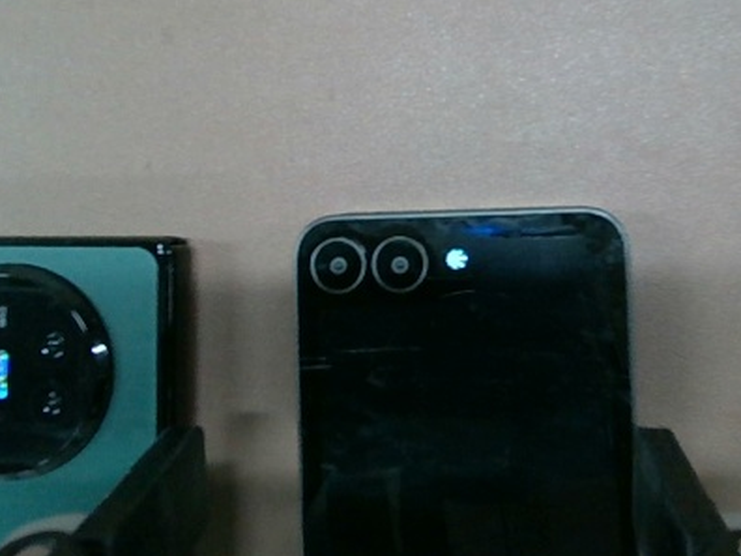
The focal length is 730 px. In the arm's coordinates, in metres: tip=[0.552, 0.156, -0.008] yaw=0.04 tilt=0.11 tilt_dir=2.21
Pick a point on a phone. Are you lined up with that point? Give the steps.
Phone: pixel (466, 341)
Going straight down, the gripper lands at: (420, 445)
Error right in the picture ≈ 0.012 m
Error up in the picture ≈ 0.027 m
Picture right, in the arm's axes = (cos(yaw), sin(yaw)) = (cos(0.04), sin(0.04)) = (0.999, 0.040)
Picture up, in the arm's axes = (-sin(yaw), cos(yaw)) = (-0.040, 0.999)
Move = error right × picture right + error up × picture up = 0.012 × (0.999, 0.040) + 0.027 × (-0.040, 0.999) = (0.011, 0.027) m
Goal = tip + move = (0.552, 0.156) + (0.011, 0.027) = (0.563, 0.183) m
Distance to move = √(0.011² + 0.027²) = 0.029 m
Lined up (within 0.02 m)? 0.029 ≥ 0.02, so no
